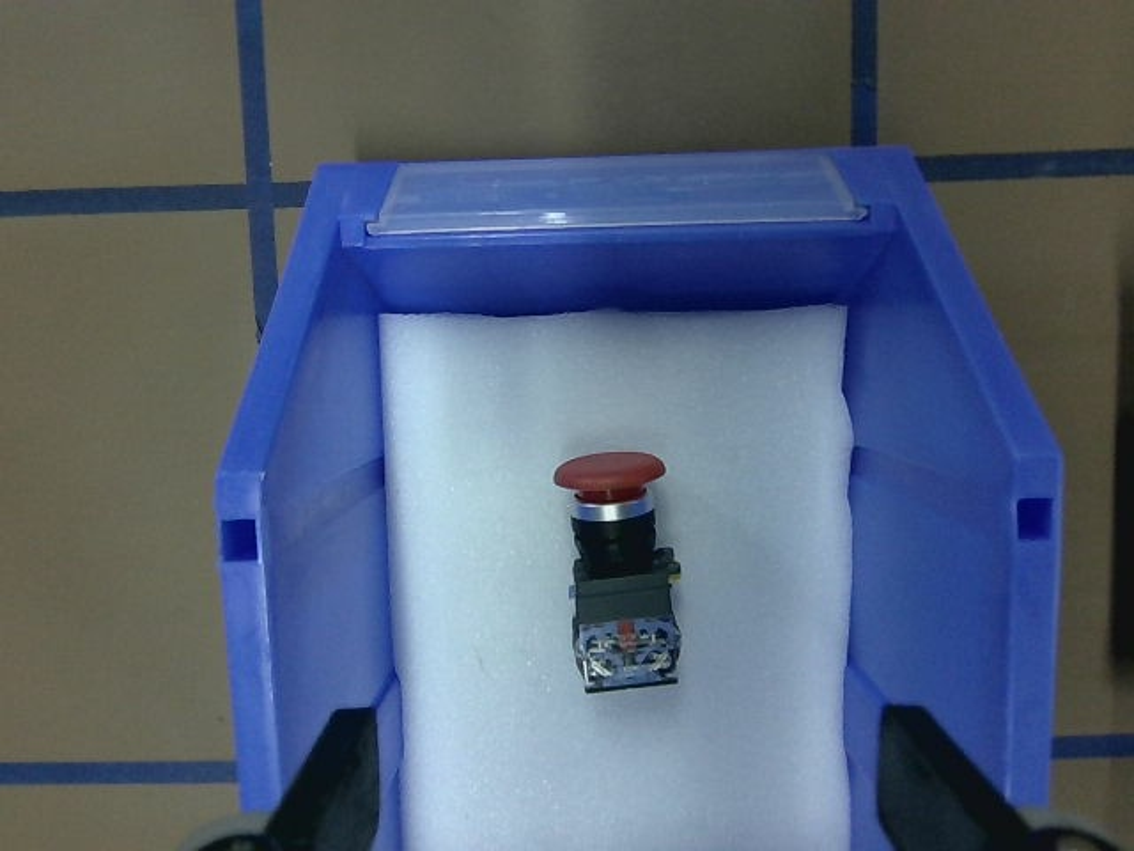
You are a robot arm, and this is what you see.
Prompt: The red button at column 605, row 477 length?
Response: Approx. 3.5 centimetres.

